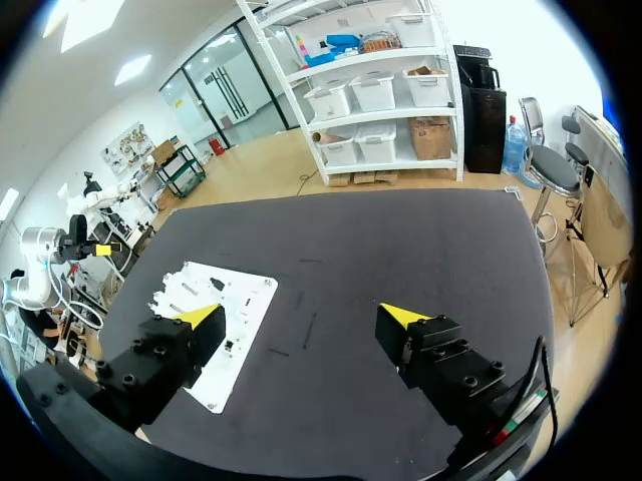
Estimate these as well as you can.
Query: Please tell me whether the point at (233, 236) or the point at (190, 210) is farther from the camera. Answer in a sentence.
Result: The point at (190, 210) lies farther out.
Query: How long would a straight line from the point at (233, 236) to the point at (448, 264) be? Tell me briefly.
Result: About 461 mm apart.
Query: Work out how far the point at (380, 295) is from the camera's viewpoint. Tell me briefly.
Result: About 279 mm.
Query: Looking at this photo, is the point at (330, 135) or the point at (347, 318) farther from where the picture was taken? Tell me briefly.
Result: The point at (330, 135), by depth.
